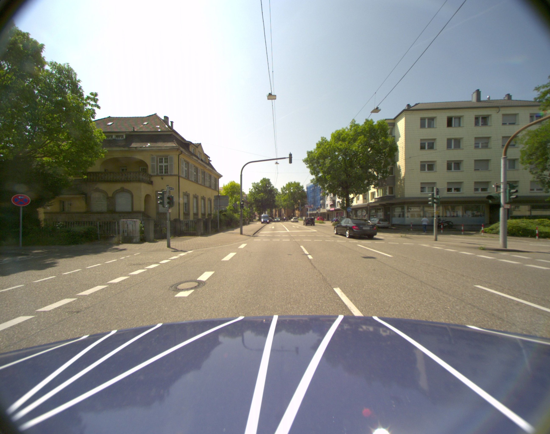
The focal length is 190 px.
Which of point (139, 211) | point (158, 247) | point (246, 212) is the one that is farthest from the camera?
point (246, 212)

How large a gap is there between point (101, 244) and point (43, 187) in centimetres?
478

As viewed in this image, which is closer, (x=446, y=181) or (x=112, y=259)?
(x=112, y=259)

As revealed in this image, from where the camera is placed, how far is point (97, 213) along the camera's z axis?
18.6 m

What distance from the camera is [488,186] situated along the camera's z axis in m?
24.9

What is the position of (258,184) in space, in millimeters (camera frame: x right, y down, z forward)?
(-6182, -12641, 69934)

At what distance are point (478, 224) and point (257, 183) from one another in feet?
190

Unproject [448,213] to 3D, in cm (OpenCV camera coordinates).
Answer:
(2256, -78, 2526)

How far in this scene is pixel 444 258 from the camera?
8.30m

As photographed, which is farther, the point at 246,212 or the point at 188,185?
the point at 246,212

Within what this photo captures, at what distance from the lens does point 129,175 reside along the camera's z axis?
2133 cm

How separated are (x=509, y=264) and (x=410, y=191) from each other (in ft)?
67.3

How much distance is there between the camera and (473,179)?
81.2 ft

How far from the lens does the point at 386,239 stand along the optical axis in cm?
1579

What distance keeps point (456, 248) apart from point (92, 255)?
19879mm

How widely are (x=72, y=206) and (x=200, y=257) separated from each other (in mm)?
19641

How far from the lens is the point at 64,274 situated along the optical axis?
635 centimetres

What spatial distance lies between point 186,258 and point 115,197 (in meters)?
16.1

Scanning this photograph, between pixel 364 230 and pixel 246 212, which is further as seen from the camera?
pixel 246 212

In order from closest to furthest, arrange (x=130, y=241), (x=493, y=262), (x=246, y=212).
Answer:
1. (x=493, y=262)
2. (x=130, y=241)
3. (x=246, y=212)

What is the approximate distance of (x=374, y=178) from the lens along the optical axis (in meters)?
27.6

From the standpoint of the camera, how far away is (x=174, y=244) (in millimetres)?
12513

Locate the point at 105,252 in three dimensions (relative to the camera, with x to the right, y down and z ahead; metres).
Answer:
(-9.04, 1.75, 10.27)
